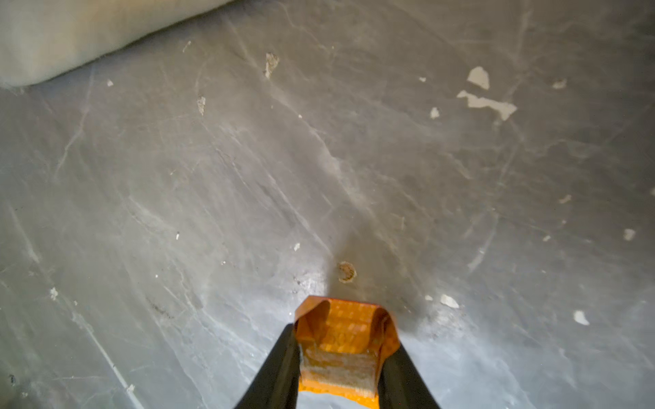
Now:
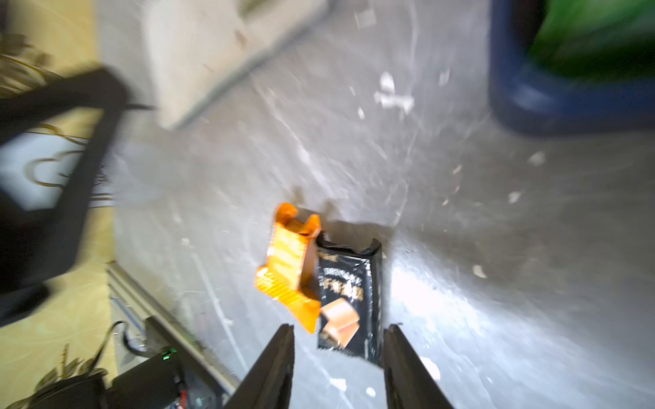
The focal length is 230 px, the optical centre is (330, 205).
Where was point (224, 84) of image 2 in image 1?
[164, 24]
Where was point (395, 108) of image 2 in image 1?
[488, 113]
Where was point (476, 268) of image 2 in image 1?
[577, 316]
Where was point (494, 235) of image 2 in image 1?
[602, 278]
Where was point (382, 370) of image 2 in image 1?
moved
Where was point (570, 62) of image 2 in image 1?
moved
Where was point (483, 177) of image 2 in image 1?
[596, 211]
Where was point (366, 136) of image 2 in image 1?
[440, 146]
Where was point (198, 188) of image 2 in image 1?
[92, 203]
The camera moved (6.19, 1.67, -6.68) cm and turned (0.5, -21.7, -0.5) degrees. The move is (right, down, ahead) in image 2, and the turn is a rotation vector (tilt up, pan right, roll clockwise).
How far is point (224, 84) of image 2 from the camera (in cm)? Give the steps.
In image 1: (164, 24)
Lens distortion: small, but non-square pixels can throw off triangulation
Depth by eye ≈ 20.8 cm
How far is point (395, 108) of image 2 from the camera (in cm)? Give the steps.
In image 1: (488, 113)
Lens distortion: small, but non-square pixels can throw off triangulation
Depth by eye ≈ 13.3 cm
